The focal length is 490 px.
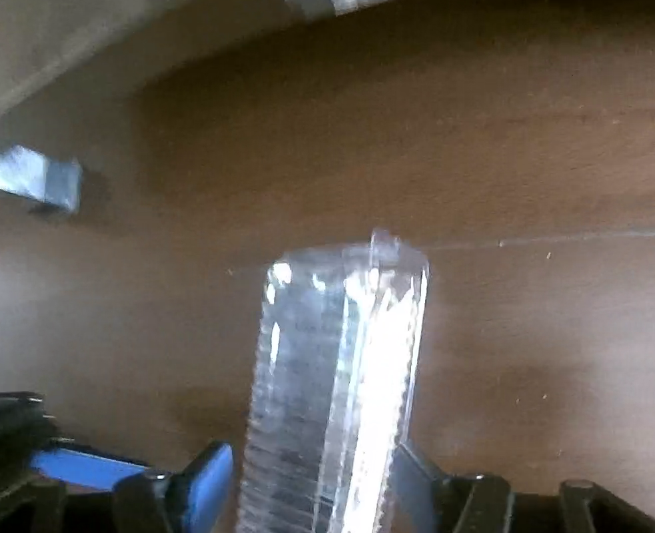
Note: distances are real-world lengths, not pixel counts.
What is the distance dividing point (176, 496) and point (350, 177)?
6.55 inches

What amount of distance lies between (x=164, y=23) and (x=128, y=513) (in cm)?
14.5

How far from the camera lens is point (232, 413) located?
0.755 feet

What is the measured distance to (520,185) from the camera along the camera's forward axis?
19.3 cm

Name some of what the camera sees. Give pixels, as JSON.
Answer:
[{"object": "tray", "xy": [331, 417]}]

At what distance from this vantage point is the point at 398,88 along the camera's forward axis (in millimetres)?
220

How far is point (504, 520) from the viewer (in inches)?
2.79

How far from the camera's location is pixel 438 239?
0.670ft

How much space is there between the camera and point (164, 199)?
0.269 m

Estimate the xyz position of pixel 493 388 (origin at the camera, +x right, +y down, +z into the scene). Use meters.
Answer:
(0.066, 0.047, 0.185)

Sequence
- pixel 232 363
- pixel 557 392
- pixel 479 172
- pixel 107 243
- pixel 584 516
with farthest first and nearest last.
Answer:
pixel 107 243
pixel 232 363
pixel 479 172
pixel 557 392
pixel 584 516

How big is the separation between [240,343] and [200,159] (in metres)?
0.103

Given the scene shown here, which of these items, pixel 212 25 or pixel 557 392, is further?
pixel 557 392

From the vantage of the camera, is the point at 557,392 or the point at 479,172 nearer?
the point at 557,392

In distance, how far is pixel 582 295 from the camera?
6.97 inches

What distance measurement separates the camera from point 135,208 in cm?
27.8

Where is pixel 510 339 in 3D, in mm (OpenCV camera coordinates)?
(72, 27, 186)

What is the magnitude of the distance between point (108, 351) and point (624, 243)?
0.894 ft
